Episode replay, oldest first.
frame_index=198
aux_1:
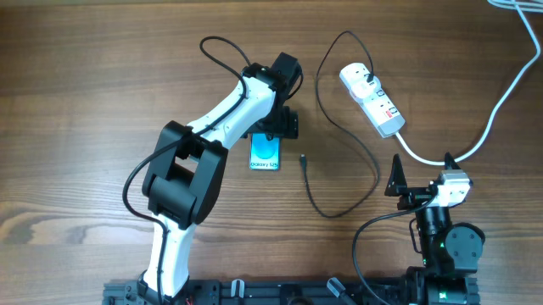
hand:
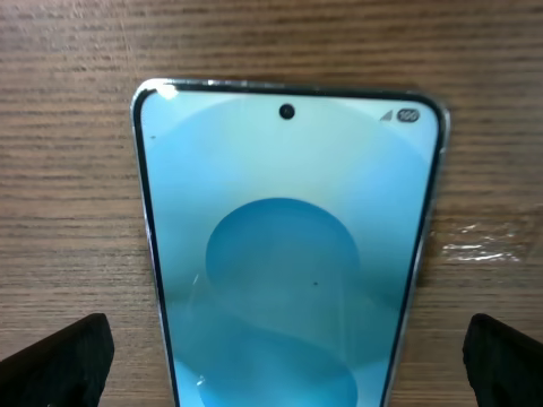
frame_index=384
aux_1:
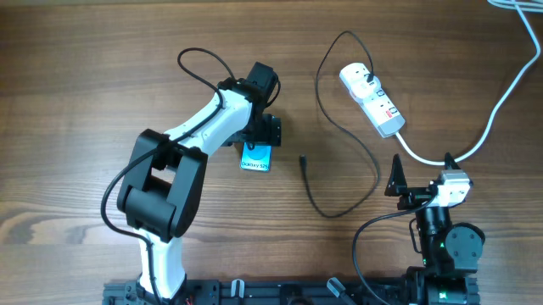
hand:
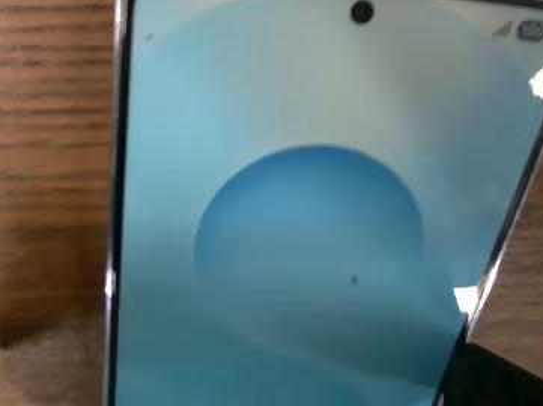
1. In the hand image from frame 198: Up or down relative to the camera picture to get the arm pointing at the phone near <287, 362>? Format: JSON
{"value": "down"}
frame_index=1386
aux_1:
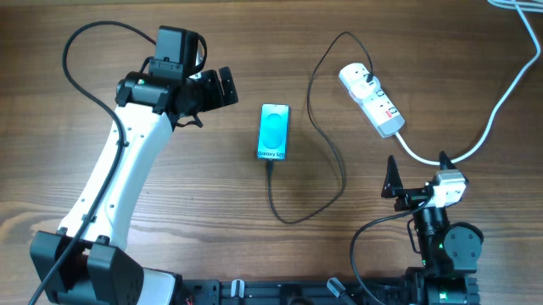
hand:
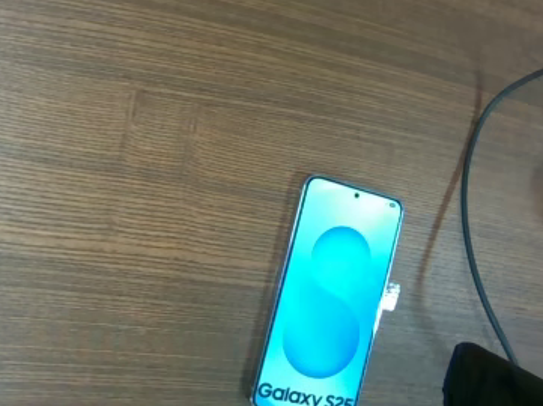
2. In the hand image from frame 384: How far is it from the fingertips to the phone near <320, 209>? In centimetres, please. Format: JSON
{"value_cm": 3.8}
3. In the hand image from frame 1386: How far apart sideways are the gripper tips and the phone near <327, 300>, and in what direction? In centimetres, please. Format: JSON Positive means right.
{"right_cm": 6.9}
